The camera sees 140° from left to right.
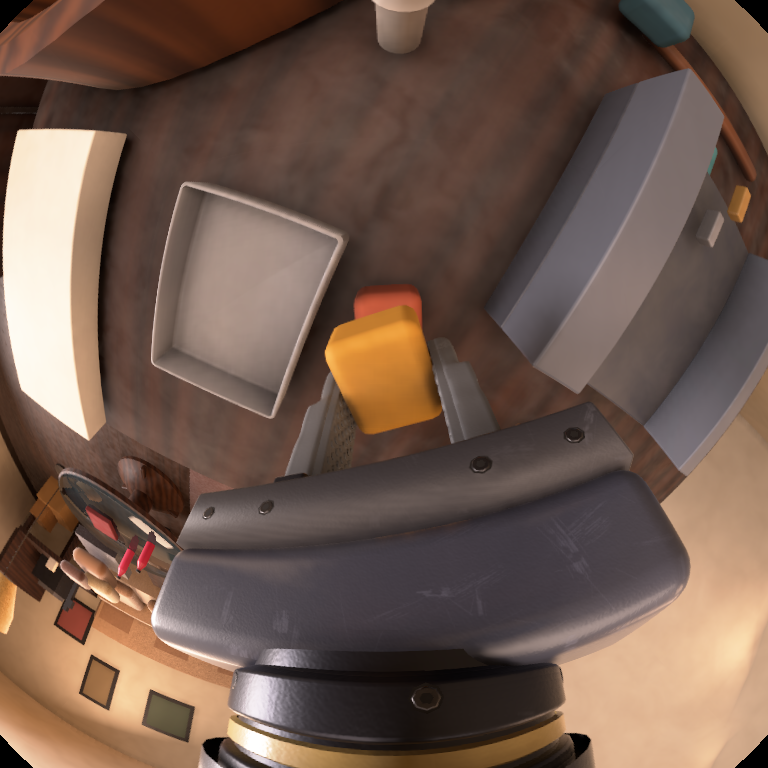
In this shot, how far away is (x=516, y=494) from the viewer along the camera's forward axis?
0.050 metres

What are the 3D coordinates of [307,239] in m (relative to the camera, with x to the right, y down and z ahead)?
(-0.053, -0.100, 0.197)

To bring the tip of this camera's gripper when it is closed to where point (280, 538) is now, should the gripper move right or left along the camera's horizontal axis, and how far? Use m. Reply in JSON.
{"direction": "left", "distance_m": 0.026}

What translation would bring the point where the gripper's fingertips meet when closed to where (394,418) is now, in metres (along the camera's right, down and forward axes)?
(0.000, 0.022, -0.022)

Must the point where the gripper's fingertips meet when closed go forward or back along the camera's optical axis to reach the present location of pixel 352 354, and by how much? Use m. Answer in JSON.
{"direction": "back", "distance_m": 0.037}

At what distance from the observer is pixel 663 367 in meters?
0.199

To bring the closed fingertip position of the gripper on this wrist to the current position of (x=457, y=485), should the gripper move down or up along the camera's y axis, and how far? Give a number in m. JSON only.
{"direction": "down", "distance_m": 0.026}

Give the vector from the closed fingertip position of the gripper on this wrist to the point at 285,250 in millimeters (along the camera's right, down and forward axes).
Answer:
(-74, -88, 45)

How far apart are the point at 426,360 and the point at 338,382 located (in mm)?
37

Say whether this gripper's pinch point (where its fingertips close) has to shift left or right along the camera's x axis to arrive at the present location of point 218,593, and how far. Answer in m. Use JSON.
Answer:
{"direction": "left", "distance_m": 0.038}

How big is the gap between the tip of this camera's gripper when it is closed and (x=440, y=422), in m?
0.147

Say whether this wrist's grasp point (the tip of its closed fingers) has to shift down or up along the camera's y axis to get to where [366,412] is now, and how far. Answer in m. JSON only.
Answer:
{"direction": "down", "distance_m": 0.019}

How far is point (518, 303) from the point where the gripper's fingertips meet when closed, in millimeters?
92

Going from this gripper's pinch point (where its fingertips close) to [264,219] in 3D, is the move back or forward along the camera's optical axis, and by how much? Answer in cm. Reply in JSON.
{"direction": "forward", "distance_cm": 3.2}

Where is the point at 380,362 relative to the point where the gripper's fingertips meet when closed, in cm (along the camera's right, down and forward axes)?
(-0.5, -0.1, -3.6)

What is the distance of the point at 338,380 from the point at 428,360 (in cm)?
3.7

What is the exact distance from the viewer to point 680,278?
15.8 centimetres

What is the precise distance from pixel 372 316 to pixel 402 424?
4.9 centimetres

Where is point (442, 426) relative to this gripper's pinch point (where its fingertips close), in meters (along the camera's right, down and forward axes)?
(0.051, 0.047, 0.134)

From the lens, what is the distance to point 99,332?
0.776 feet
